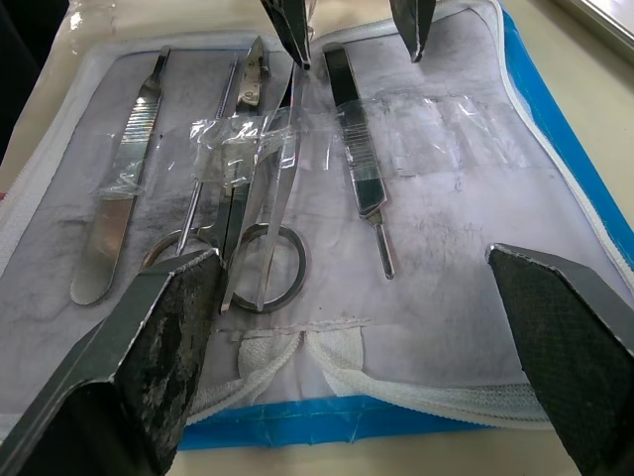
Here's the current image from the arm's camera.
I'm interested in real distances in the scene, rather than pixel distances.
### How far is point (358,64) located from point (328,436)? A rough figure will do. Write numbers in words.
Thirteen centimetres.

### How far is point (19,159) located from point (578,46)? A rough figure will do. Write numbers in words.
Twenty-two centimetres.

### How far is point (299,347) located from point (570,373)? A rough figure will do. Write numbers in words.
Five centimetres.

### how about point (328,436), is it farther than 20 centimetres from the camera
Nope.

